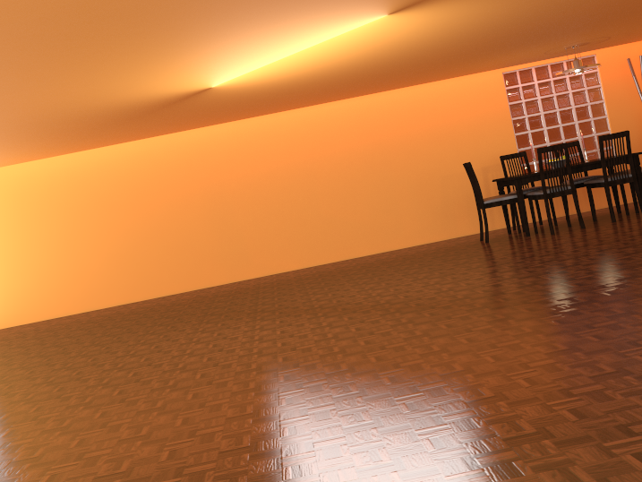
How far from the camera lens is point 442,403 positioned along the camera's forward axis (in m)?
2.75

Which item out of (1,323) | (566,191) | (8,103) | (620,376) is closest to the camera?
(620,376)

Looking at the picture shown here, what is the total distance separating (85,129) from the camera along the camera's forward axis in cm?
668

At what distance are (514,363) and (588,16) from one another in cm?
398

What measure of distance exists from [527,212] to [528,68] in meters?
1.62

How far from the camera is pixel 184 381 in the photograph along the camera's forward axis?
3944mm

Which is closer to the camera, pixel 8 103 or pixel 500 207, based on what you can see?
pixel 8 103

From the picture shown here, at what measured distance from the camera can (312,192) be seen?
8850 mm

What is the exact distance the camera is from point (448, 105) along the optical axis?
29.2ft

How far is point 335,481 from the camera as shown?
2.21 meters

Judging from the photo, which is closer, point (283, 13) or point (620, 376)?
point (620, 376)

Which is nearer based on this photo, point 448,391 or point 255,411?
point 448,391

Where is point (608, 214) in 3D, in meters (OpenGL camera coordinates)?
(2.92, 0.27, -8.23)

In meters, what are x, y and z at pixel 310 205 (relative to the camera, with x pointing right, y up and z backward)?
(-0.12, 0.40, -8.86)

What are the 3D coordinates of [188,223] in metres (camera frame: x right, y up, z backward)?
(-1.47, 0.19, -8.77)

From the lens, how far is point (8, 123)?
18.3 ft

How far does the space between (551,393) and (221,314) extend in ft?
12.8

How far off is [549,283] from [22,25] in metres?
3.21

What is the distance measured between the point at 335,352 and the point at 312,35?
6.32ft

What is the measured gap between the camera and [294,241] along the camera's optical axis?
8862 mm

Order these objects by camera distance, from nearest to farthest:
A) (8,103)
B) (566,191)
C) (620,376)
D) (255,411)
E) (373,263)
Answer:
1. (620,376)
2. (255,411)
3. (8,103)
4. (566,191)
5. (373,263)

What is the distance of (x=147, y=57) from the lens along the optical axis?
14.3 feet

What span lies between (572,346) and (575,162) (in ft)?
18.8
